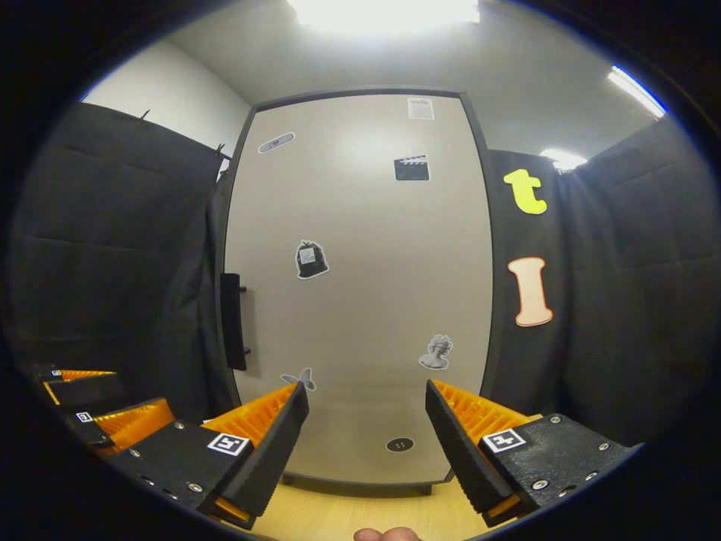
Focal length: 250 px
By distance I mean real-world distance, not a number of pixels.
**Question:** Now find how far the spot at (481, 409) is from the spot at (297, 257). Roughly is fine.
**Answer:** about 27 cm

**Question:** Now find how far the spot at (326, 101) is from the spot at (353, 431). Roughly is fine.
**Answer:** about 60 cm

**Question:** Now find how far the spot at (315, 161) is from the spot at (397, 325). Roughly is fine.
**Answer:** about 27 cm

